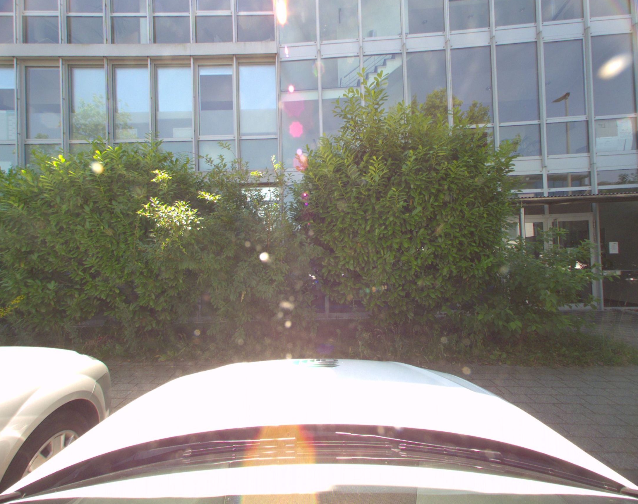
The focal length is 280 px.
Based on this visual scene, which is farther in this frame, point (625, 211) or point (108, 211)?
point (625, 211)

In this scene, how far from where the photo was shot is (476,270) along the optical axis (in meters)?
3.81

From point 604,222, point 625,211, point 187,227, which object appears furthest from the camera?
point 604,222

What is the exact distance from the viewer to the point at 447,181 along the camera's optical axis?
3.78 meters

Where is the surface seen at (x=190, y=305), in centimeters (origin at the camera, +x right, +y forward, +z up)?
(-185, 402, -76)

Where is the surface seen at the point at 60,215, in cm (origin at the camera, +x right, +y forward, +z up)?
(-350, 375, 48)

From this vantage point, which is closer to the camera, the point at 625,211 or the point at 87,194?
the point at 87,194

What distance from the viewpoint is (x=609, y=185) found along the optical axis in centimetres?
777

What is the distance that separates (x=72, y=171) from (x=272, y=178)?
2.74m

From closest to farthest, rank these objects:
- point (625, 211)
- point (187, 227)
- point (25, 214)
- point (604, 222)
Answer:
point (187, 227), point (25, 214), point (625, 211), point (604, 222)

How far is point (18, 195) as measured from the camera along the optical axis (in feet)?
13.3

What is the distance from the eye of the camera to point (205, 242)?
3.50m

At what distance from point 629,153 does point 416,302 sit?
8.47 m

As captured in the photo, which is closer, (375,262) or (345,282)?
(375,262)

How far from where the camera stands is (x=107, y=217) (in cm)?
392

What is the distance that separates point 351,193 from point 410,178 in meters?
0.77

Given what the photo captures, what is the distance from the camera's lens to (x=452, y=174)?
12.6 ft

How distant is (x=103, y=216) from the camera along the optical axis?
3969 mm

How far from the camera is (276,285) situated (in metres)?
3.71

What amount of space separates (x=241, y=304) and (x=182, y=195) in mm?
2059

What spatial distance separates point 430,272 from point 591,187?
8938 millimetres

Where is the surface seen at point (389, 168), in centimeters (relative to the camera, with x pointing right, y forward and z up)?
(100, 404, 116)

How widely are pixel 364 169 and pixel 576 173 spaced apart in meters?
7.76
